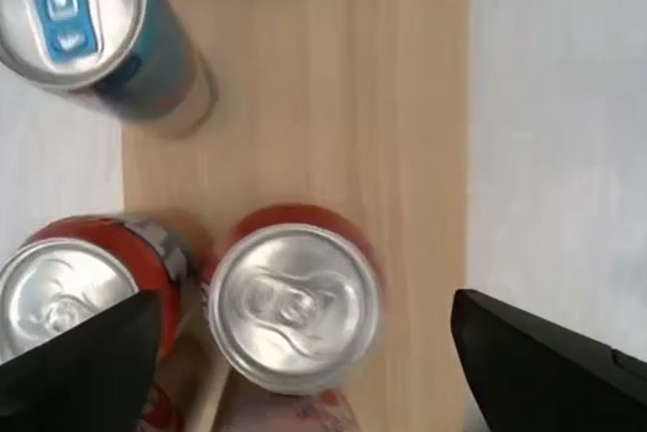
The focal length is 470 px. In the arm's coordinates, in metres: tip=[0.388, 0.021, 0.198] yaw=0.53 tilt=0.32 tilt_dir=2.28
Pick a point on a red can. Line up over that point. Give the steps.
Red can: pixel (292, 279)
Going straight down, the gripper lands at: (299, 284)
Offset right in the picture: about -0.003 m
Offset up in the picture: about 0.002 m
Picture right, in the arm's axes = (cos(yaw), sin(yaw)) = (cos(0.53), sin(0.53)) = (0.863, 0.506)
Picture up, in the arm's axes = (-sin(yaw), cos(yaw)) = (-0.506, 0.863)
Move = offset right * picture right + offset up * picture up = -0.003 * (0.863, 0.506) + 0.002 * (-0.506, 0.863) = (-0.004, 0.000) m
Target = tip + move = (0.388, 0.021) + (-0.004, 0.000) = (0.384, 0.021) m
Distance to move = sqrt((-0.004)^2 + 0.000^2) = 0.004 m
Lined up to begin with (within 0.02 m)? 0.004 < 0.02, so yes
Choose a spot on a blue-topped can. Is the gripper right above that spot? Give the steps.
Blue-topped can: pixel (80, 26)
Going straight down, the gripper lands at: (299, 284)
Offset right in the picture: about -0.061 m
Offset up in the picture: about 0.075 m
Picture right, in the arm's axes = (cos(yaw), sin(yaw)) = (cos(0.53), sin(0.53)) = (0.863, 0.506)
Picture up, in the arm's axes = (-sin(yaw), cos(yaw)) = (-0.506, 0.863)
Move = offset right * picture right + offset up * picture up = -0.061 * (0.863, 0.506) + 0.075 * (-0.506, 0.863) = (-0.091, 0.034) m
Target = tip + move = (0.388, 0.021) + (-0.091, 0.034) = (0.297, 0.055) m
Distance to move = sqrt((-0.091)^2 + 0.034^2) = 0.097 m
Lined up (within 0.02 m)? 0.097 >= 0.02, so no
